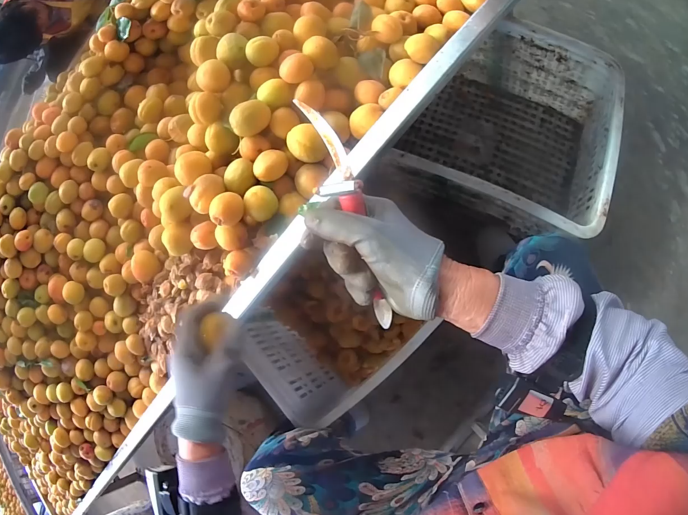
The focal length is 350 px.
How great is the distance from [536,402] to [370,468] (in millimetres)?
274

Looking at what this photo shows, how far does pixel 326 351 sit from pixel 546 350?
618 millimetres

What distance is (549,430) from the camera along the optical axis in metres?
0.301

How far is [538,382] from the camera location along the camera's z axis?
0.241 meters

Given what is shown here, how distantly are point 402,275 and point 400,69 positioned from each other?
0.880ft

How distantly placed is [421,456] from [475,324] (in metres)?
0.329

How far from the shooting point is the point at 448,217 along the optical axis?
0.813 metres

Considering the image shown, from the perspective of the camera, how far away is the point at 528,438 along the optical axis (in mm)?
321

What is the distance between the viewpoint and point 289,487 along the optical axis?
0.361 metres

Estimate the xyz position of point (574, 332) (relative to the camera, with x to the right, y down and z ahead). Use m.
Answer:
(0.180, 0.053, 0.218)

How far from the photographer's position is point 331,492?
0.365 m

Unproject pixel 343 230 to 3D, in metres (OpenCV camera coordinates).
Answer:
(0.000, -0.019, 0.246)

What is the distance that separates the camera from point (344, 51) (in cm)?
38.2

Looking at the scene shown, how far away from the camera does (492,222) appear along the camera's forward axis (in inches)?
29.34

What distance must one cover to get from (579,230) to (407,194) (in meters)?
0.453

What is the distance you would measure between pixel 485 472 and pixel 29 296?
2.488 ft

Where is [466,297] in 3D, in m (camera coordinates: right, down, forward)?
(0.090, 0.028, 0.240)

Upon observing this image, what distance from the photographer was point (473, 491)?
0.250 m
